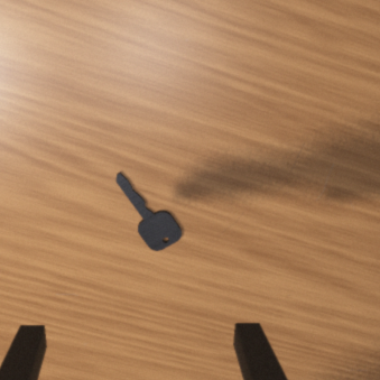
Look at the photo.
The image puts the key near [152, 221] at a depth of 27.2 cm.
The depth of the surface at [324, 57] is 24.6 cm.
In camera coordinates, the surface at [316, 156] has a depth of 26.8 cm.
